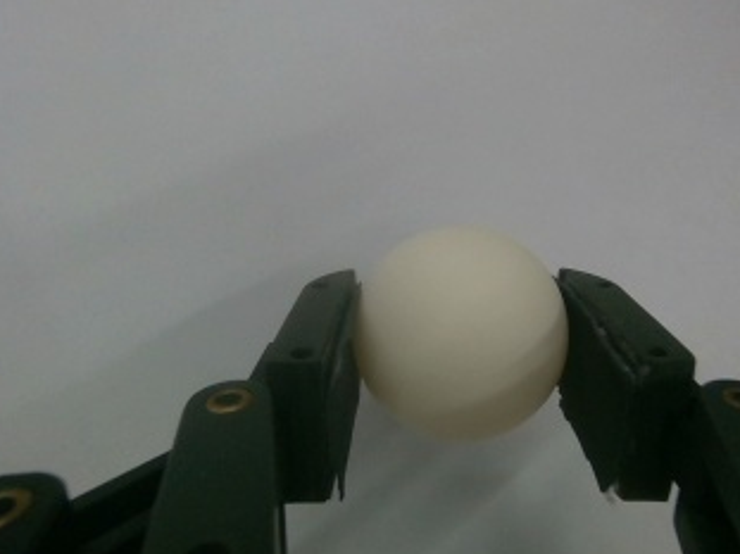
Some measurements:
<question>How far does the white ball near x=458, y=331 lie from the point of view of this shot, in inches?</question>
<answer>It's about 2.8 in away.</answer>
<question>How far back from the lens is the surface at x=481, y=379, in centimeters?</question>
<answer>7.5 cm, roughly.</answer>
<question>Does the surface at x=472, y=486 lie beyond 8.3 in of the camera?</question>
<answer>no</answer>
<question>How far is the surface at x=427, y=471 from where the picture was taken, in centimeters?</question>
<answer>It's 12.2 cm away.</answer>
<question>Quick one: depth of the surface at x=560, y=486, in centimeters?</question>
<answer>It's about 12.2 cm away.</answer>
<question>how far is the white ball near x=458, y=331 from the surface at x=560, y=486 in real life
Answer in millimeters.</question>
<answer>roughly 75 mm</answer>
